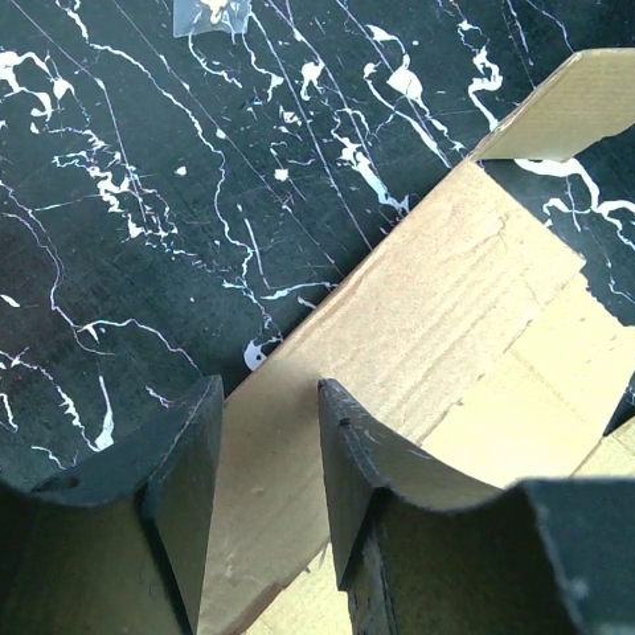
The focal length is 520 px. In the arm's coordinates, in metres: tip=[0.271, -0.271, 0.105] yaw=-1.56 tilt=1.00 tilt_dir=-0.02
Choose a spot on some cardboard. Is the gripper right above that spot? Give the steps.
Cardboard: pixel (454, 314)
Going straight down, the gripper lands at: (268, 389)
Gap right in the picture ≈ 0.054 m
Gap up in the picture ≈ 0.022 m
Picture right, in the arm's axes = (cos(yaw), sin(yaw)) = (cos(-1.56), sin(-1.56)) = (0.011, -1.000)
Picture up, in the arm's axes = (-sin(yaw), cos(yaw)) = (1.000, 0.011)
Move = gap right × picture right + gap up × picture up = 0.054 × (0.011, -1.000) + 0.022 × (1.000, 0.011) = (0.023, -0.054) m
New position = tip + move = (0.271, -0.271) + (0.023, -0.054) = (0.294, -0.325) m
Length of the move = √(0.023² + (-0.054)²) = 0.059 m
Lined up (within 0.02 m)? 0.059 ≥ 0.02, so no
